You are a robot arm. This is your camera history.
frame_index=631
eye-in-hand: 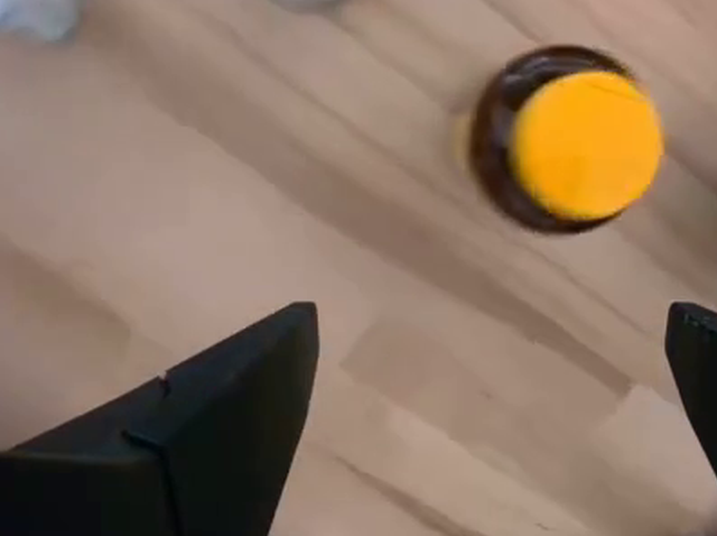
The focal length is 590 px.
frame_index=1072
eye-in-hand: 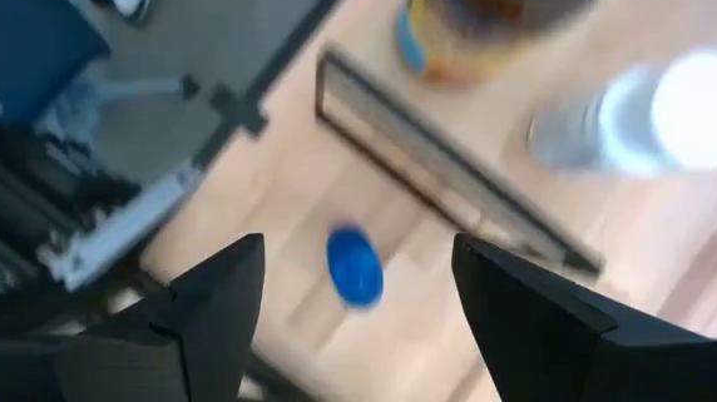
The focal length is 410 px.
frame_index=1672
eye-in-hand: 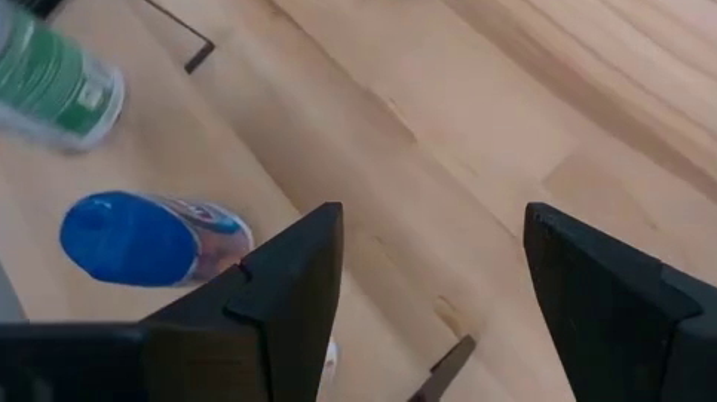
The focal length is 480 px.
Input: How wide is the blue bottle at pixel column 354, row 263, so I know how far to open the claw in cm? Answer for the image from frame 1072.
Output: I'd estimate 3.9 centimeters.
